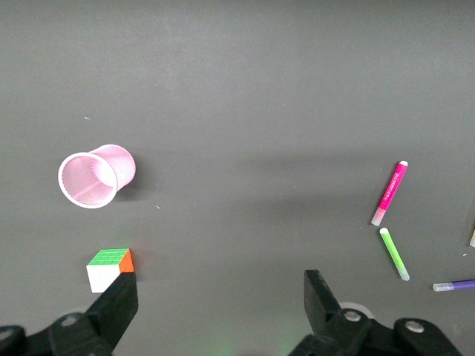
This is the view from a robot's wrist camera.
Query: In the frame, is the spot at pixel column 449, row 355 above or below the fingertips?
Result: below
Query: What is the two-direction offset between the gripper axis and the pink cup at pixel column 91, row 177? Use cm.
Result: 26.0 cm to the left, 3.7 cm up
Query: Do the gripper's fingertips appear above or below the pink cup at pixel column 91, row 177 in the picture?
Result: below
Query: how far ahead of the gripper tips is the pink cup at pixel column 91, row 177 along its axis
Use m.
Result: 0.361 m
